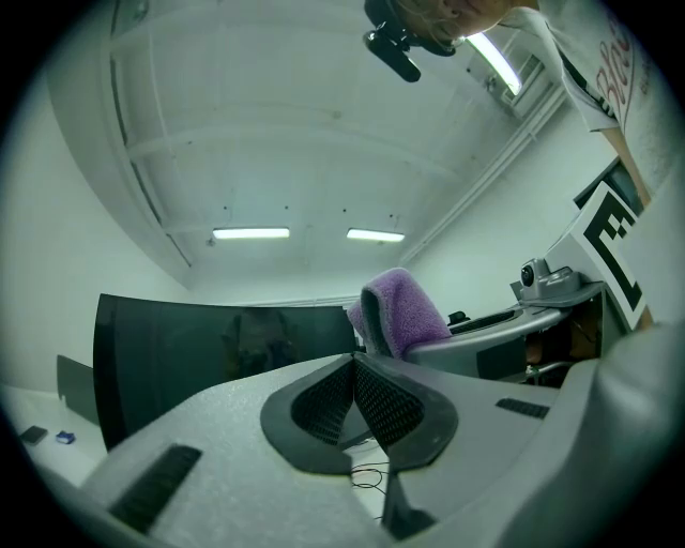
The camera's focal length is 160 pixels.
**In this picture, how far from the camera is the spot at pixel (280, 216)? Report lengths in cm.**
272.5 cm.

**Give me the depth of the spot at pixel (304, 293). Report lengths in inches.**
127.6 in.

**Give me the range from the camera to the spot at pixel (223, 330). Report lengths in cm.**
26.8 cm.

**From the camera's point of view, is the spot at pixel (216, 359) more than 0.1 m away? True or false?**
True.

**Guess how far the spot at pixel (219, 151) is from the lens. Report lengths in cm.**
150.4 cm.

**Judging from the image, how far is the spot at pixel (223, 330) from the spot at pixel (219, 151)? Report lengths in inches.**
102.3 in.

